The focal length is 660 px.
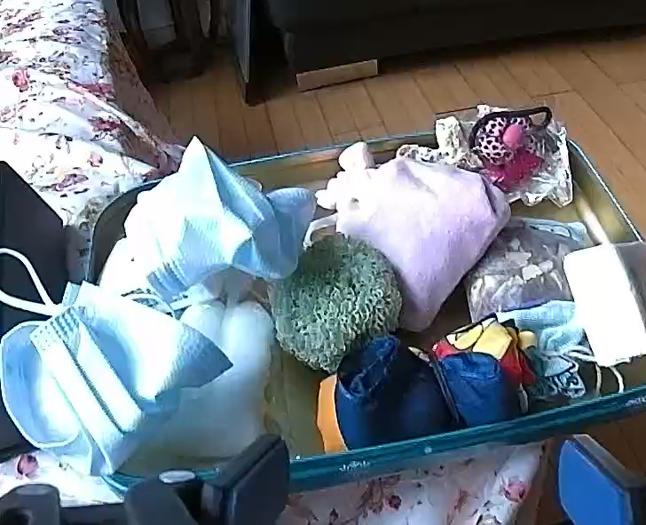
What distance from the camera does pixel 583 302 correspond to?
0.28 metres

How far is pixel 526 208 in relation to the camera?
15.53 inches

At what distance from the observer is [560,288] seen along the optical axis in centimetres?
31.3

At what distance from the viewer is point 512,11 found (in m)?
1.15

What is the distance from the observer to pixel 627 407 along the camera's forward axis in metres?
0.28

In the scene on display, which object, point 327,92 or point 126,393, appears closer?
point 126,393

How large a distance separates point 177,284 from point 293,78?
3.368ft

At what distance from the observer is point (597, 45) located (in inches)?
49.20

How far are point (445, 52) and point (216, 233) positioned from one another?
1.11 m

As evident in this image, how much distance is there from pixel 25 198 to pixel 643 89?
1128 mm

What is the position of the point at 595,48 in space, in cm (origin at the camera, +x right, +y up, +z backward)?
(55.3, 45.3, -124.4)

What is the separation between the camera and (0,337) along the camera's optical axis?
0.27 meters

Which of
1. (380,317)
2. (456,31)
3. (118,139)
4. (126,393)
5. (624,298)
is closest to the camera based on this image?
(126,393)

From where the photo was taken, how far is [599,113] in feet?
3.56

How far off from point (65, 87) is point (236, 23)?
0.72 metres

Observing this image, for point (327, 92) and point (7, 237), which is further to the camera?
point (327, 92)

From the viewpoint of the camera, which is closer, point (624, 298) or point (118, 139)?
point (624, 298)

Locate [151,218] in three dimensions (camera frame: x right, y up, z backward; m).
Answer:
(-0.072, 0.019, -0.270)

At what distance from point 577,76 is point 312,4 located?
522 millimetres

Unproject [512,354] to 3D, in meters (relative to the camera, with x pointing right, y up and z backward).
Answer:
(0.077, -0.038, -0.262)

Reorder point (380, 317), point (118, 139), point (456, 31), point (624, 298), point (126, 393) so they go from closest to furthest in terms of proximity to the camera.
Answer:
point (126, 393) < point (624, 298) < point (380, 317) < point (118, 139) < point (456, 31)

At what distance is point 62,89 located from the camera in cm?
54.5

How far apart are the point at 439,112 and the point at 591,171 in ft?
2.55
